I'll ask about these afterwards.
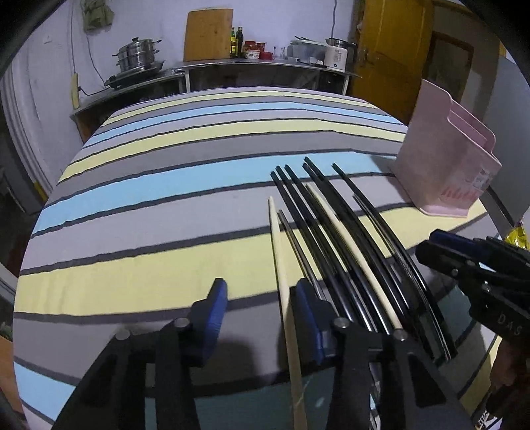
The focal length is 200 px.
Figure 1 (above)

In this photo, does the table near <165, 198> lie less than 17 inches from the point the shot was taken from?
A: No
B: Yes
B
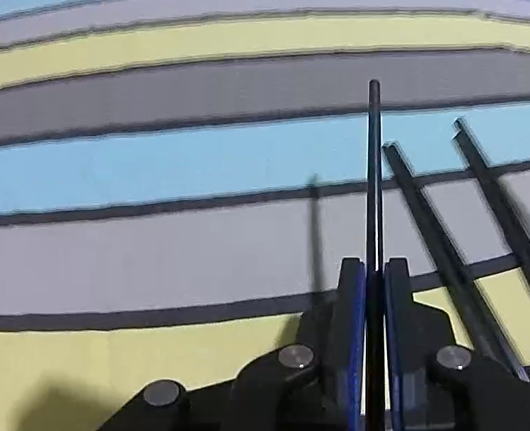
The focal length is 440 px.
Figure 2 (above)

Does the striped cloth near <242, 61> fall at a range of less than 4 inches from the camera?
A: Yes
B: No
B
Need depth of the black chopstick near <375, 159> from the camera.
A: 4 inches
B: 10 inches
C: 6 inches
C
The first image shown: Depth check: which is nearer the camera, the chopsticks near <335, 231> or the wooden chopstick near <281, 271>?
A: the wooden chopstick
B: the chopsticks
A
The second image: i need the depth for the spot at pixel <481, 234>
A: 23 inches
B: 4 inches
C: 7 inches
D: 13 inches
C
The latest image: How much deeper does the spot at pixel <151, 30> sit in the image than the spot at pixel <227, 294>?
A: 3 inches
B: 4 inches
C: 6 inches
B
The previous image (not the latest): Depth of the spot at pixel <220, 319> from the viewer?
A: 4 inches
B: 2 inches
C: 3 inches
A
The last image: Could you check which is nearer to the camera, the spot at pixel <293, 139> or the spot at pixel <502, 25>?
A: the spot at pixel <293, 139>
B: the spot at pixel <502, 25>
A
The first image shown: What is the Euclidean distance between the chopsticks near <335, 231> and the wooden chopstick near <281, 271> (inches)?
2 inches.
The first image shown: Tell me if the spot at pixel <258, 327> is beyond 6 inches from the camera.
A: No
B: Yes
A
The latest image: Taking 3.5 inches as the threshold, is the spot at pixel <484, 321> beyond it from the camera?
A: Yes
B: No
A
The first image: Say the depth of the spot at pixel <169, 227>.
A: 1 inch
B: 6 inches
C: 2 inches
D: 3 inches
B
